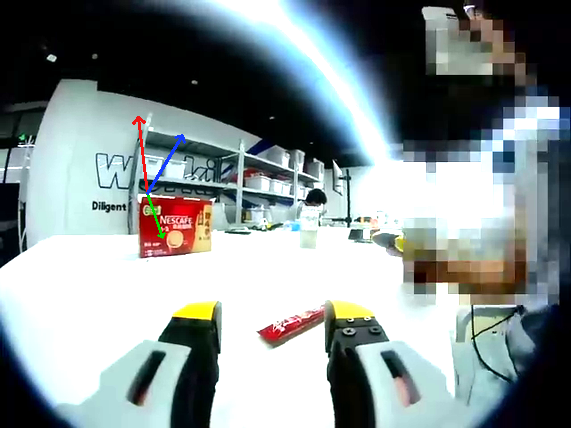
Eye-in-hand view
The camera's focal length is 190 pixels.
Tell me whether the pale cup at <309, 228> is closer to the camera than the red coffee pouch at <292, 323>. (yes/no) No.
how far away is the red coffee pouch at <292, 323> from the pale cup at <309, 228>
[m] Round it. About 0.6 m.
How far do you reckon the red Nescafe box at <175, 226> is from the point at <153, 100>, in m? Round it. About 2.9 m.
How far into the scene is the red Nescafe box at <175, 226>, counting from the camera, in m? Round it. About 0.5 m.
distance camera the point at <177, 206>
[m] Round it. About 0.5 m.
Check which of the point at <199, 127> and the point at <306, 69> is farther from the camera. The point at <199, 127>.
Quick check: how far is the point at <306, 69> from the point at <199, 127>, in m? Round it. About 2.0 m.
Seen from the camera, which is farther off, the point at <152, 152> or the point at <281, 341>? The point at <152, 152>.
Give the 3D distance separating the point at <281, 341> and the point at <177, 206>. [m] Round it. About 0.5 m.
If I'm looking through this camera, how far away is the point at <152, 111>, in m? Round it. About 2.0 m.
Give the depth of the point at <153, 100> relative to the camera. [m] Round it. About 2.0 m.
